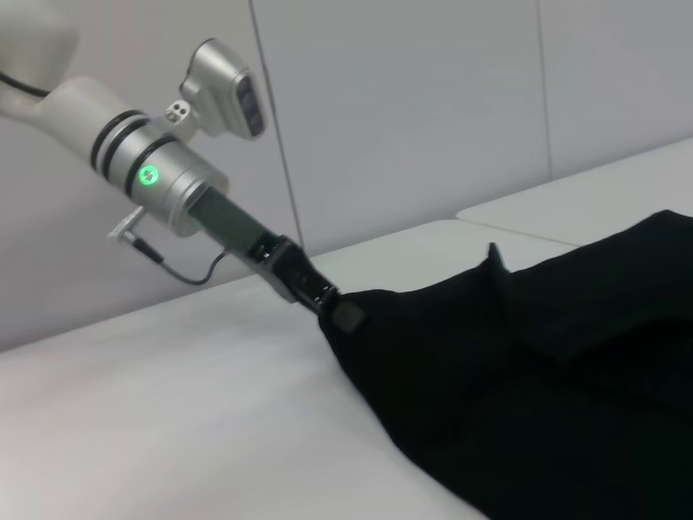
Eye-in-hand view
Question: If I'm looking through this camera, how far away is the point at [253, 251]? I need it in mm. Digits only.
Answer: 493

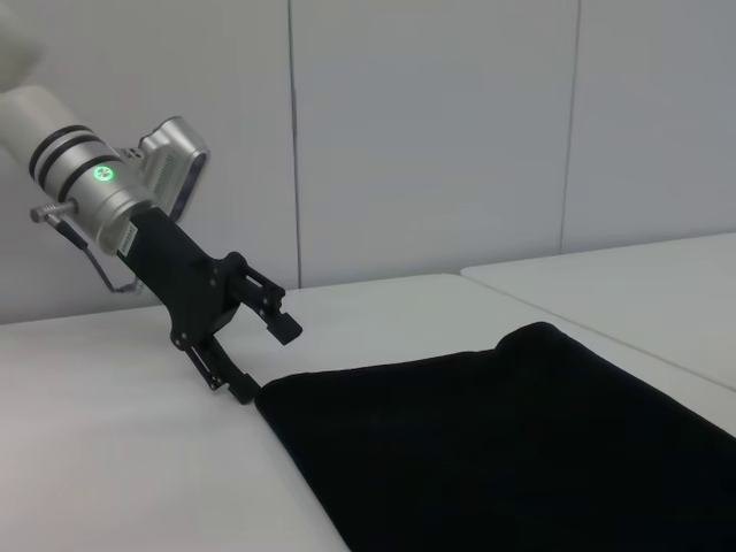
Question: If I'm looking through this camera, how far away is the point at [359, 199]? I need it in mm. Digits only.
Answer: 862

